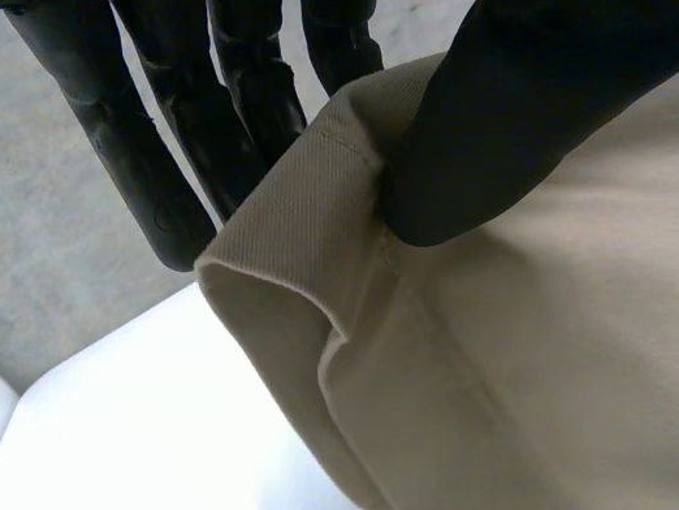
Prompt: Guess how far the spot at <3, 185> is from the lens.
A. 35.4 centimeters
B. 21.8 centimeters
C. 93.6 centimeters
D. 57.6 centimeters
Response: D

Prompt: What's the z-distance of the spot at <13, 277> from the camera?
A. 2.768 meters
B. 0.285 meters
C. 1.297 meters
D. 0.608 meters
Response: D

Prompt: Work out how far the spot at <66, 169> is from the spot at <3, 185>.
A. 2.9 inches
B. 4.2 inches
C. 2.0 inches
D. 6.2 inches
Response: A

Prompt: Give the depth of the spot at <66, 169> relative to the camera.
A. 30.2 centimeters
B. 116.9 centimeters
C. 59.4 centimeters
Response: C

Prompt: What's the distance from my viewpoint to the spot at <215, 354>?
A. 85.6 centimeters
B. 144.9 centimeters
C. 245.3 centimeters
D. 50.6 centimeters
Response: D

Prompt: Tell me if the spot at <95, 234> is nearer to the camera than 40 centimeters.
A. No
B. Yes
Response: A

